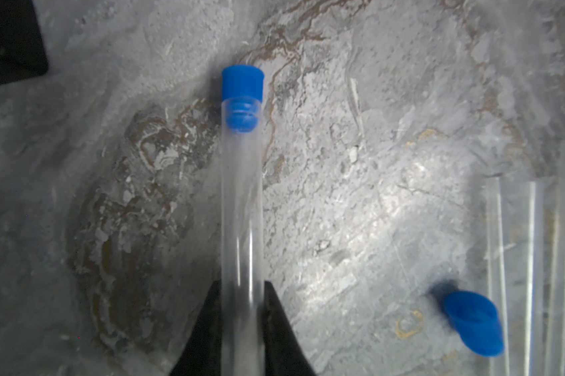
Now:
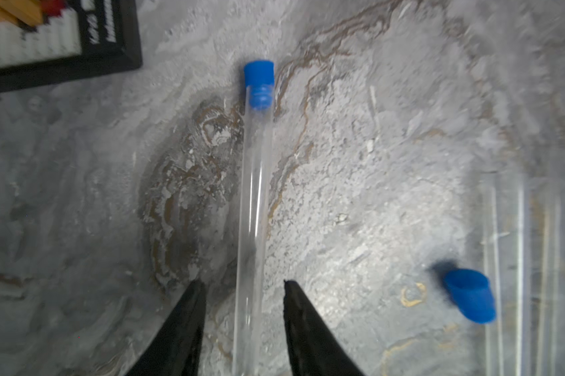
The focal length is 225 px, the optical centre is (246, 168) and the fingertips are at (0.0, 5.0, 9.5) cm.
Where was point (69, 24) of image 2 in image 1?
out of view
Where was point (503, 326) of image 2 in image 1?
[510, 347]
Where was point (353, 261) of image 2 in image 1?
[339, 294]
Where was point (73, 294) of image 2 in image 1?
out of view
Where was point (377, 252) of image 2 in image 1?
[367, 281]
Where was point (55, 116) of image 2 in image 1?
out of view
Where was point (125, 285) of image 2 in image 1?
[62, 353]
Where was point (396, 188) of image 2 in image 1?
[386, 203]
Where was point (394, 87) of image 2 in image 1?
[380, 78]
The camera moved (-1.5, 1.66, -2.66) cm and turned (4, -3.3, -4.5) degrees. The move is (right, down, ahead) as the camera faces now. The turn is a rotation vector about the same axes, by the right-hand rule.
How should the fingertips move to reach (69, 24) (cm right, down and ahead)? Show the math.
In image 1: out of view, so can't triangulate
Depth by eye ≈ 11.2 cm
Right of the camera ≈ -8.9 cm
Down from the camera ≈ -6.8 cm
From the fingertips = (right, down, depth) − fingertips = (-8.9, -6.8, 11.2) − (0.0, 5.0, 9.5) = (-8.9, -11.8, 1.7) cm
Between the fingers? no
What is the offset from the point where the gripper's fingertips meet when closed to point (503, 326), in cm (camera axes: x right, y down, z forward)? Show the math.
In image 1: (510, 347)
Lens distortion: small
Corrected for the turn = (510, 347) rotated by (-4, 3.3, 4.5) degrees = (545, 414)
Shift in y = 414 − 326 = 88 px
Pixels from centre = 414 − 168 = 246 px
Depth = (focal length × move down − pixels from centre × move ahead) ÷ shift = (225 × 1.66 − 246 × (-2.66)) ÷ 88 = (373.5 − (-654.36)) ÷ 88 = 1027.86 ÷ 88 = 11.7 cm
Right of the camera ≈ 13.4 cm
Down from the camera ≈ 7.7 cm
From the fingertips = (right, down, depth) − fingertips = (13.4, 7.7, 11.7) − (0.0, 5.0, 9.5) = (13.4, 2.7, 2.2) cm
Between the fingers? no
